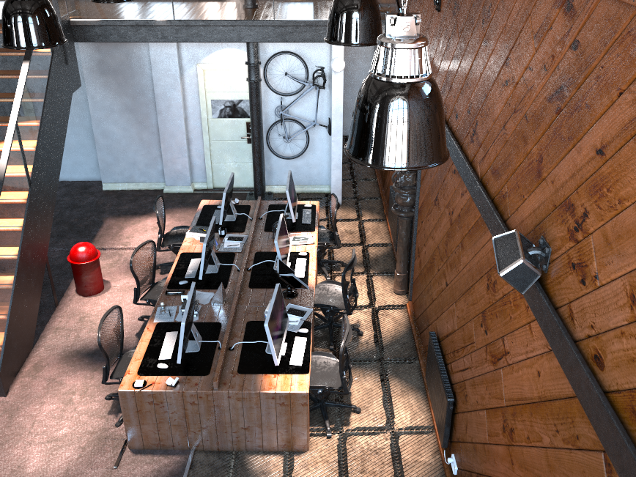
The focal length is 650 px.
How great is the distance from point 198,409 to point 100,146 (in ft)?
22.1

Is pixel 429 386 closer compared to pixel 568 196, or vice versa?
pixel 568 196

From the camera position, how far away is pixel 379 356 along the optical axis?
758cm

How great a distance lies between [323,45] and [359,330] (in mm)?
4963

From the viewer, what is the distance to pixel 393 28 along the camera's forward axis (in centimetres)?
247

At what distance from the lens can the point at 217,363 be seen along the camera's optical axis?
633cm

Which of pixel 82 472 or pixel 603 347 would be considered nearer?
pixel 603 347

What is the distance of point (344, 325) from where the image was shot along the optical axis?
656 centimetres

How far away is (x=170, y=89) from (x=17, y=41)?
6194mm

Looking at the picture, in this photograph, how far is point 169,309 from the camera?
7.14 meters

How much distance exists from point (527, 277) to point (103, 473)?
178 inches

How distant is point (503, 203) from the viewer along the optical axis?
4.29m

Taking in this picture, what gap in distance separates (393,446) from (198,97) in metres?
6.96

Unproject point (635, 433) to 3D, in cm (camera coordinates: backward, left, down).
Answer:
(-256, -126, 77)

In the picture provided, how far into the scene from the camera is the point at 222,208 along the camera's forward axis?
338 inches

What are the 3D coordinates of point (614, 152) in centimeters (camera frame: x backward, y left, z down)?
(-271, -125, -36)

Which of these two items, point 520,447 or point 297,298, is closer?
point 520,447

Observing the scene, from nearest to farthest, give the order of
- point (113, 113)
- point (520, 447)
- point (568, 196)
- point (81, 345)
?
point (568, 196) → point (520, 447) → point (81, 345) → point (113, 113)

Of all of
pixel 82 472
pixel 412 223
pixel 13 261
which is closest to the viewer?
pixel 82 472

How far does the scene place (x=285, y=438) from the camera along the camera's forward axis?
6244mm

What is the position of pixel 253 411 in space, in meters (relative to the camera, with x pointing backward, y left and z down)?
(-6.09, 0.60, 1.61)

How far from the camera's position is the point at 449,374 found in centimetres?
610

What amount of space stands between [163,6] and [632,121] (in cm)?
764
